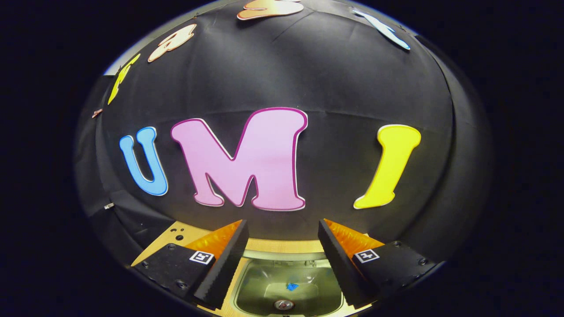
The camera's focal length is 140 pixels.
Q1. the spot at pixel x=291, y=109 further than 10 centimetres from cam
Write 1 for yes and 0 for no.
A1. 1

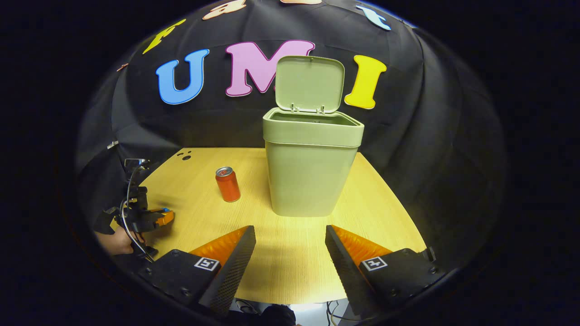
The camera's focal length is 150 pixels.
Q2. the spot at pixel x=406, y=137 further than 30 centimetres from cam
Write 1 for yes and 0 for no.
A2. 1

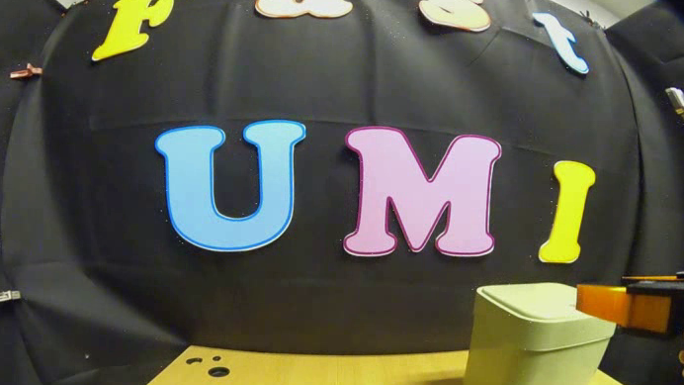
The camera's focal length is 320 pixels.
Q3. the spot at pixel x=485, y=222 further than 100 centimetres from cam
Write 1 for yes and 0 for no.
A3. 0

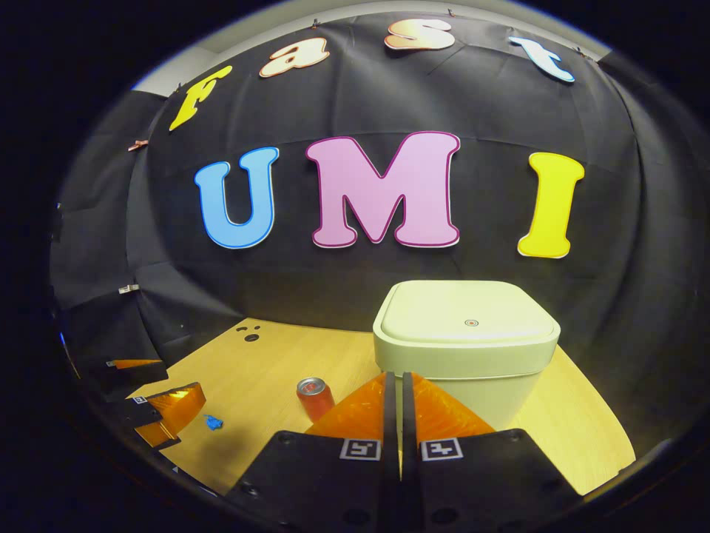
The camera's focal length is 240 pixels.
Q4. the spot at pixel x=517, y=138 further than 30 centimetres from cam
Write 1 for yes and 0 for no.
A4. 1

